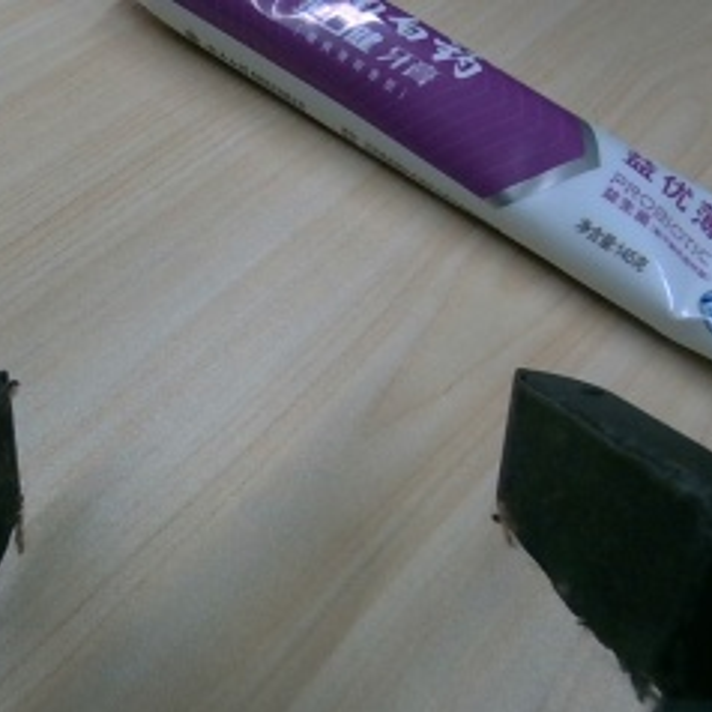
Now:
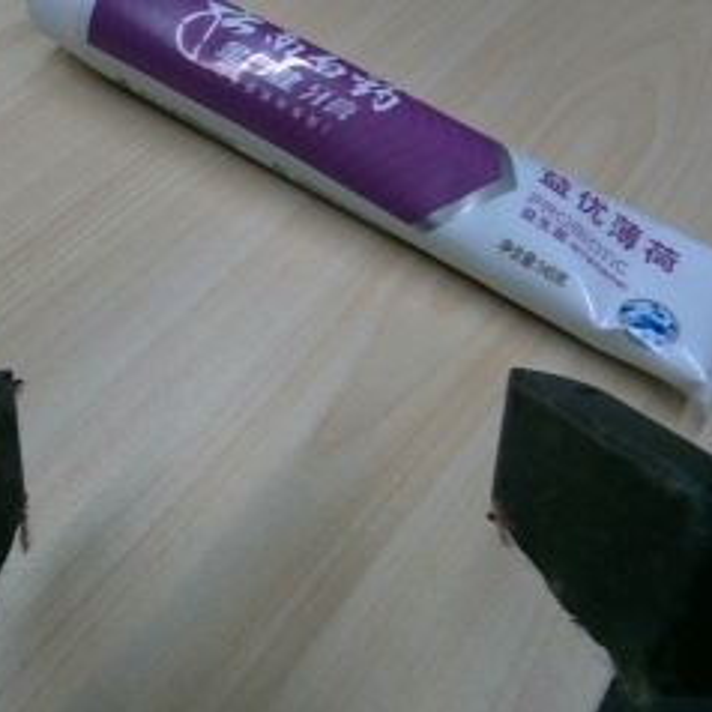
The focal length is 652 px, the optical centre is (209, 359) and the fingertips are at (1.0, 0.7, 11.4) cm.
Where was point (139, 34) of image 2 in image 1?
out of view
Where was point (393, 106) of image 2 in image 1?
[475, 73]
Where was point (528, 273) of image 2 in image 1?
[605, 256]
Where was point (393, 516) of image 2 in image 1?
[451, 493]
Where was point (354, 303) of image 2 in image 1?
[419, 276]
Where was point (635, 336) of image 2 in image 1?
out of view
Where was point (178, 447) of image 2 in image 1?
[228, 412]
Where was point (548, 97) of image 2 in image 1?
[630, 77]
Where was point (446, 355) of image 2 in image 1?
[512, 335]
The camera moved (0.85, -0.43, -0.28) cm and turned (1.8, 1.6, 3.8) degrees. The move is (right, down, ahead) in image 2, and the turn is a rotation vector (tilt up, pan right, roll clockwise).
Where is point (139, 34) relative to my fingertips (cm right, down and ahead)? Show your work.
Same point in image 1: out of view, so can't triangulate
Depth ≈ 16.8 cm
Right of the camera = (x − centre x) × depth ÷ focal length = (139 − 209) × 16.8 ÷ 652 = -1.8 cm
Down from the camera = (y − centre y) × depth ÷ focal length = (34 − 359) × 16.8 ÷ 652 = -8.4 cm
Offset = (right, down, depth) − fingertips = (-1.8, -8.4, 16.8) − (1.0, 0.7, 11.4) = (-2.8, -9.1, 5.4) cm
Between the fingers? no
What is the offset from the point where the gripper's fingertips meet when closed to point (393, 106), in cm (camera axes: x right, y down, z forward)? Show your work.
Same point in image 1: (475, 73)
Lens distortion: small
With the camera's turn undone = (475, 73) rotated by (-1.8, -1.6, -3.8) degrees = (432, 84)
Disparity in x = 432 − 393 = 39 px
Pixels from centre = 432 − 209 = 223 px
Depth = (focal length × move right − pixels from centre × move ahead) ÷ disparity = (652 × 0.85 − 223 × (-0.28)) ÷ 39 = (554.2 − (-62.44)) ÷ 39 = 616.64 ÷ 39 = 15.8 cm
Right of the camera = (x − centre x) × depth ÷ focal length = (393 − 209) × 15.8 ÷ 652 = 4.5 cm
Down from the camera = (y − centre y) × depth ÷ focal length = (106 − 359) × 15.8 ÷ 652 = -6.1 cm
Offset = (right, down, depth) − fingertips = (4.5, -6.1, 15.8) − (1.0, 0.7, 11.4) = (3.5, -6.8, 4.4) cm
Between the fingers? no
